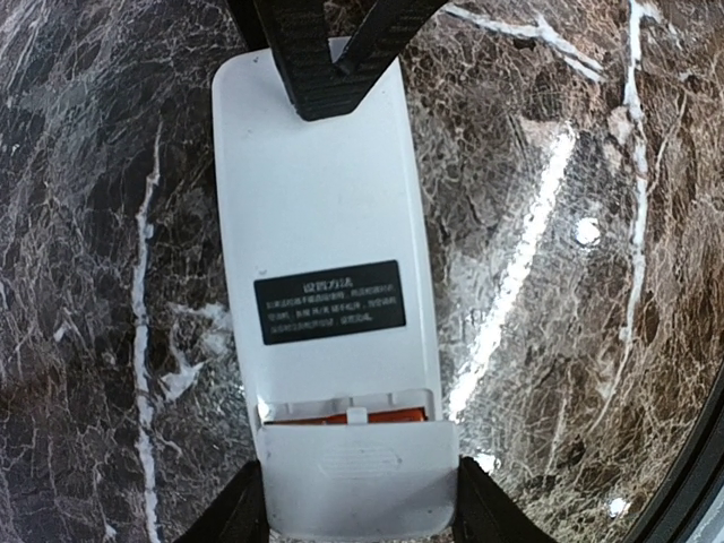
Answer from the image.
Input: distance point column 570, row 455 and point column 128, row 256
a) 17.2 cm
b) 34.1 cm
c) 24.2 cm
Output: a
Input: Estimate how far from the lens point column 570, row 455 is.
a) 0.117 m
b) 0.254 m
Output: a
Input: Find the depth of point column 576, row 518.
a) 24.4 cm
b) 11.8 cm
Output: b
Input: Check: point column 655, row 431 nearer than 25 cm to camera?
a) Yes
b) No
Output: a
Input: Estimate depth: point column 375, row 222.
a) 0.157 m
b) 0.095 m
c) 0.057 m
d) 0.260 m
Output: b
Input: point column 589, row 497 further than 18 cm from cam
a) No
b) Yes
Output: a
